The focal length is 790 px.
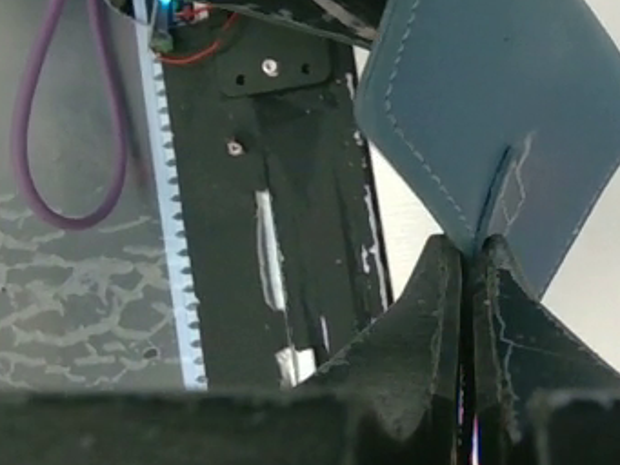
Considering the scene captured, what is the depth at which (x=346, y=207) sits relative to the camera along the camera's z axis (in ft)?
1.567

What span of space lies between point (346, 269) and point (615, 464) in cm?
44.7

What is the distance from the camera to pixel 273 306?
1.600 ft

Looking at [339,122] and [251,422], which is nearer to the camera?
[251,422]

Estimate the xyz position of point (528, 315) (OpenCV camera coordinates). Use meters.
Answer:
(0.028, 0.011, 0.099)

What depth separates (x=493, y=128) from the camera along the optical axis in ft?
0.443

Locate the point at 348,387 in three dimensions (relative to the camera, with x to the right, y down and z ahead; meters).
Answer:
(0.004, 0.015, 0.080)

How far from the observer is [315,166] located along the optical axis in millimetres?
481

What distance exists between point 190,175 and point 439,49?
15.21 inches

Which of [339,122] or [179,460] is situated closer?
[179,460]

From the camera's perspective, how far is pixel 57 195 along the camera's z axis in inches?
20.42

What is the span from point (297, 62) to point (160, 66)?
0.281ft

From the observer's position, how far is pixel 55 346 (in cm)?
51.9

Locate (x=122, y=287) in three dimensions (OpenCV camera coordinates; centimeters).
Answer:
(-10.8, 3.2, 50.9)

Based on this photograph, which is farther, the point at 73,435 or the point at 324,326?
the point at 324,326

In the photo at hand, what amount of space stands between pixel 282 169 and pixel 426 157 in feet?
1.214

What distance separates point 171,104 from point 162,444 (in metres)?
0.477

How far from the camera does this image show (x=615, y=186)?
44.1cm

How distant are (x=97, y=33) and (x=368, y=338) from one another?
455 mm

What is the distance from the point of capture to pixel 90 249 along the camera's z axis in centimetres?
51.3

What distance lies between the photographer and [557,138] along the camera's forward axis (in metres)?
0.160
